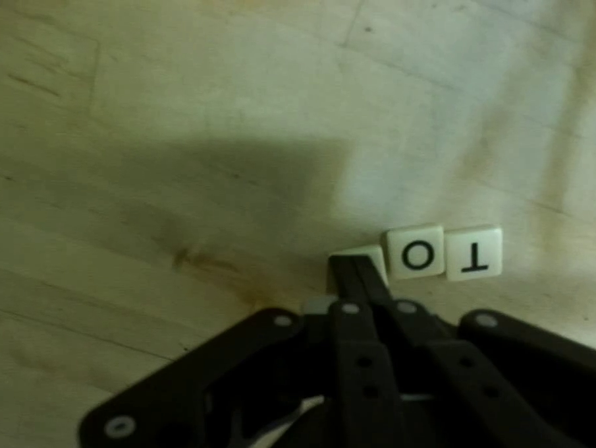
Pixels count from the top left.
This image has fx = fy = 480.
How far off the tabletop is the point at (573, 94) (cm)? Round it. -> 0
